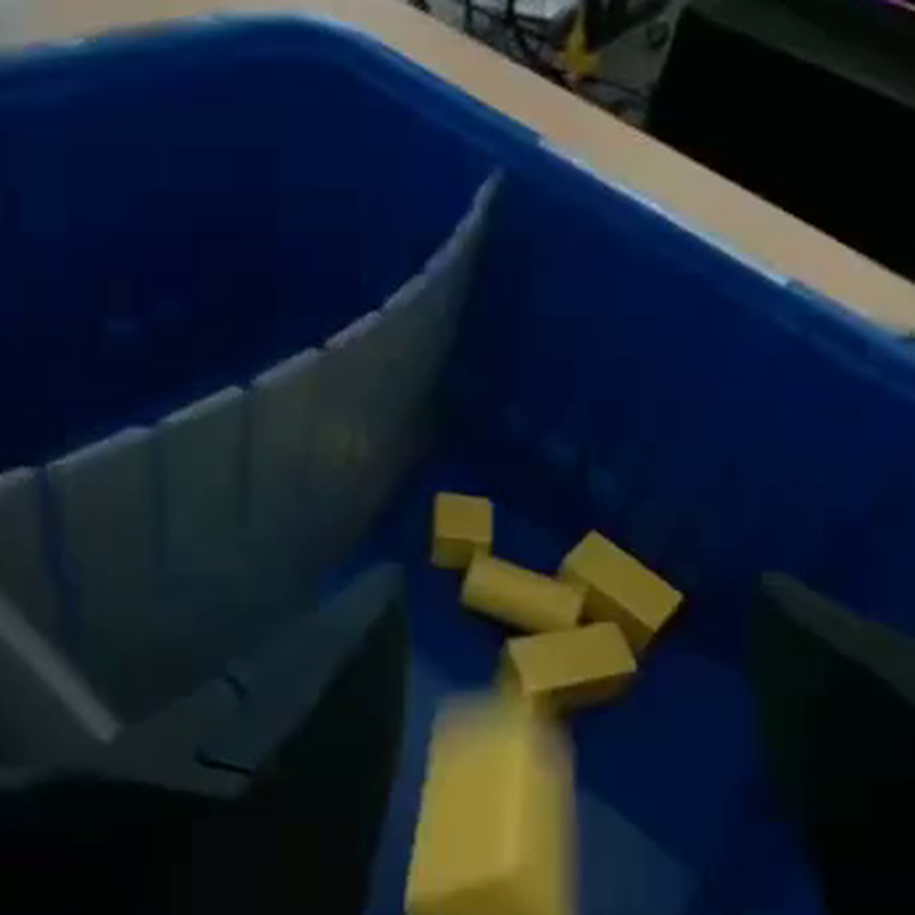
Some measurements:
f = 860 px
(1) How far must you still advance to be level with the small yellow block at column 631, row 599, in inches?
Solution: 10.8
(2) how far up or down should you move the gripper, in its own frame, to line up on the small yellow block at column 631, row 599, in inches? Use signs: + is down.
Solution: 6.2
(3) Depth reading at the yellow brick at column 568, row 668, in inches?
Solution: 15.3
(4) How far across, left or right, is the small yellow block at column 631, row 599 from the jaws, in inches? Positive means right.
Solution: 2.2
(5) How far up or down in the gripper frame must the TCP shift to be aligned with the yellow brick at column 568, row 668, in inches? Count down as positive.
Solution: 6.7
